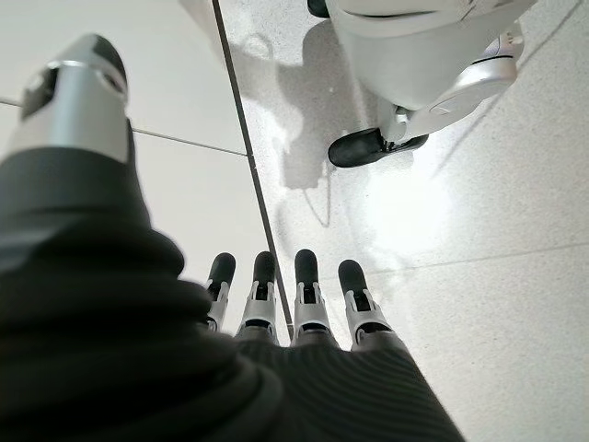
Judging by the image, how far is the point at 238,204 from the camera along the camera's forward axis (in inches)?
18.27

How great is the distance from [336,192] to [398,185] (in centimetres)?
11.8

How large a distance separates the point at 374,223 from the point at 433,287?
0.546ft

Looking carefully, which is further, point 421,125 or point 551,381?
point 551,381

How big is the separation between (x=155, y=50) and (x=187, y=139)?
10.2 cm

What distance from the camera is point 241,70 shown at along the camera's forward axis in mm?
623

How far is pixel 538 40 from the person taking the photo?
49.7 cm

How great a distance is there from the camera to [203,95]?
0.43 m

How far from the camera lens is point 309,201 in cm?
61.6

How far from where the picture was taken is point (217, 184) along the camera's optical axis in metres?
0.41

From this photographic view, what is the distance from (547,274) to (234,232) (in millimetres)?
566

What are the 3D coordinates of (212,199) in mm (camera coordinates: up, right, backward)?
(7, -82, -383)

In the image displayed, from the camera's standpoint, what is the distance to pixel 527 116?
512mm

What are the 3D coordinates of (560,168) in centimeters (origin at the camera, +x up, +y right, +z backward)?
(6.2, 49.4, -50.9)

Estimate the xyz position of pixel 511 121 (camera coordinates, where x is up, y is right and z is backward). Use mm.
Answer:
(147, 418, -520)

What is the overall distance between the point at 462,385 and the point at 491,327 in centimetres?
12.7

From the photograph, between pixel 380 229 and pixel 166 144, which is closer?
pixel 166 144

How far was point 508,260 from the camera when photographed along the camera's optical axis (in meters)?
0.54

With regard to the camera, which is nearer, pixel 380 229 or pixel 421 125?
pixel 421 125

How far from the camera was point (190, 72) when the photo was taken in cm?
40.1

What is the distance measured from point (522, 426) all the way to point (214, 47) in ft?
2.91
